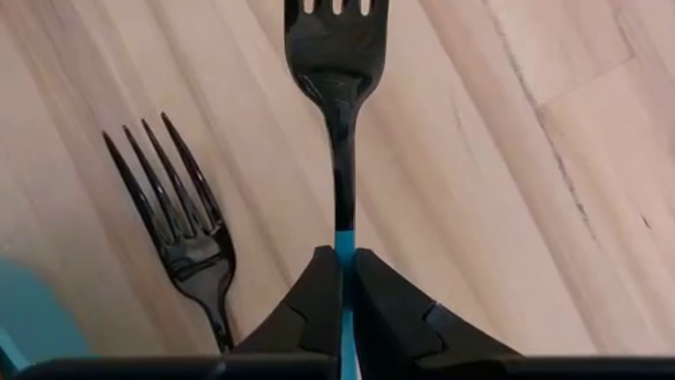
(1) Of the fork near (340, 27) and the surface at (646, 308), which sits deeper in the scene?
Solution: The surface at (646, 308).
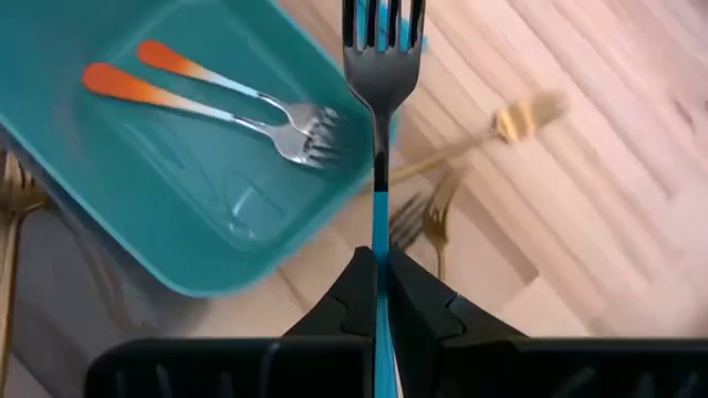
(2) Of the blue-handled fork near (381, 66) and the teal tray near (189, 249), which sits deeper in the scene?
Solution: The teal tray.
